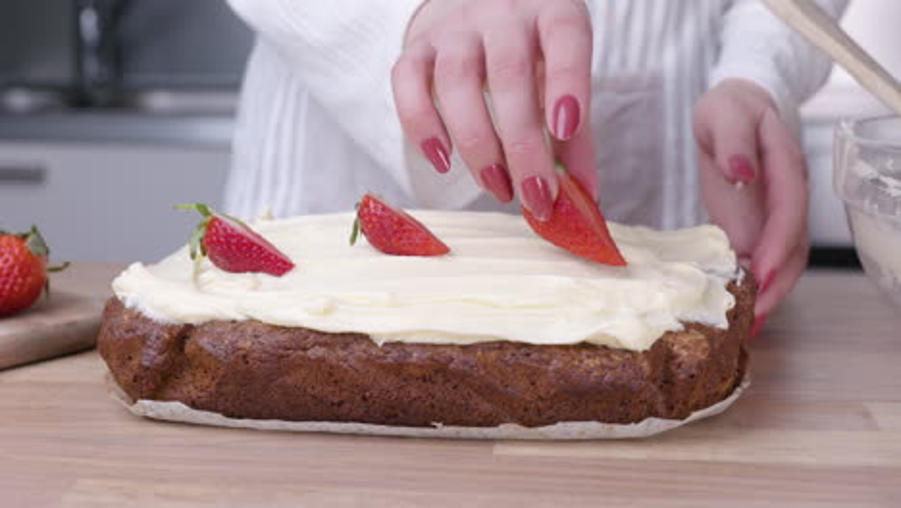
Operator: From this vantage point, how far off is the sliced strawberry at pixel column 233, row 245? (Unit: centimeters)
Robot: 74.5 cm.
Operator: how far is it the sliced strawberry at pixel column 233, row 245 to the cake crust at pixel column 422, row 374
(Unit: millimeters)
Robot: 102 mm.
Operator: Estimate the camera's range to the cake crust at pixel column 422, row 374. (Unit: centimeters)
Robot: 70.2 cm.
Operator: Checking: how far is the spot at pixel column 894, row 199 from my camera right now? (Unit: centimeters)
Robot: 73.9 cm.
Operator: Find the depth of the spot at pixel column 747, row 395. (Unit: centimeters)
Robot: 75.1 cm.
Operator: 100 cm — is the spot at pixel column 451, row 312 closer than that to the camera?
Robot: Yes.
